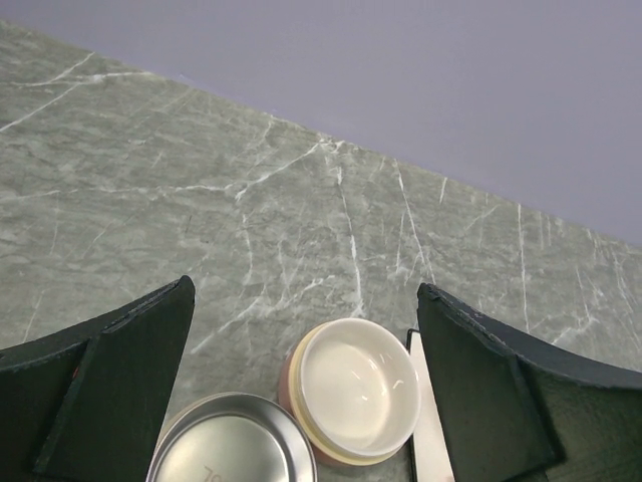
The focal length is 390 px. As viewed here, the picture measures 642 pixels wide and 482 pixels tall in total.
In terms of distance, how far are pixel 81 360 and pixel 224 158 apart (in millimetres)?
404

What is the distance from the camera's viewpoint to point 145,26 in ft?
1.487

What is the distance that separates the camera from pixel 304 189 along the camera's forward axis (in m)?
0.484

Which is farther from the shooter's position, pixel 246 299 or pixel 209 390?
pixel 246 299

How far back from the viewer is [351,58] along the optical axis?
1.574 feet

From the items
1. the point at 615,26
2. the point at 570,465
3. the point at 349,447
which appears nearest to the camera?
the point at 570,465

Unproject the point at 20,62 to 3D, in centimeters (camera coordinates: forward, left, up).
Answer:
(42.2, 32.5, 19.6)

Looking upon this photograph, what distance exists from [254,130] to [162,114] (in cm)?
11.1

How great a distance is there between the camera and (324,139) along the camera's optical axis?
0.551 meters

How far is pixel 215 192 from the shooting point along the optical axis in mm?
431

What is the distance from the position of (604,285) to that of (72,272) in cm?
73.5

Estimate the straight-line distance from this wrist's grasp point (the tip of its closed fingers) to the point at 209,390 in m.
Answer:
0.217

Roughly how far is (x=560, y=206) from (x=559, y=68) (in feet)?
0.877

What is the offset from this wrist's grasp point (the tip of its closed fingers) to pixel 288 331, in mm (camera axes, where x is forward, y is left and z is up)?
(227, 24, -67)

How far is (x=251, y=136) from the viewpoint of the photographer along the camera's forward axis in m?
0.498

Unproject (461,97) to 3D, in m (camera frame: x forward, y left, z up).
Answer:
(0.517, -0.189, 0.193)

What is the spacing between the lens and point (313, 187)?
0.492 metres

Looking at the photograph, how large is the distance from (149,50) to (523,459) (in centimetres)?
54.5

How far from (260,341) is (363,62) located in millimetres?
354

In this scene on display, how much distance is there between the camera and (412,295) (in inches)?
18.13

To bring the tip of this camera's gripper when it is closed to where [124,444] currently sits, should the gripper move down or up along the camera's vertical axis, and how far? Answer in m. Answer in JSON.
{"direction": "down", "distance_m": 0.034}

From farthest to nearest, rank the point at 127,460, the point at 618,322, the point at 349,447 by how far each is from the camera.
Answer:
the point at 618,322
the point at 349,447
the point at 127,460

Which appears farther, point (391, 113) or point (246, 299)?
point (391, 113)

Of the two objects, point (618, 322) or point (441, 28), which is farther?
point (618, 322)

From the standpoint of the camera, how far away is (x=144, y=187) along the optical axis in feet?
1.311

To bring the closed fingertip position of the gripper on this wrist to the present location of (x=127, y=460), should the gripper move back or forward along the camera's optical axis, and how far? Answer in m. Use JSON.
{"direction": "back", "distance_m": 0.048}

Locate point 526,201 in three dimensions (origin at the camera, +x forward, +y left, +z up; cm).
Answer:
(66.1, -35.0, 7.1)
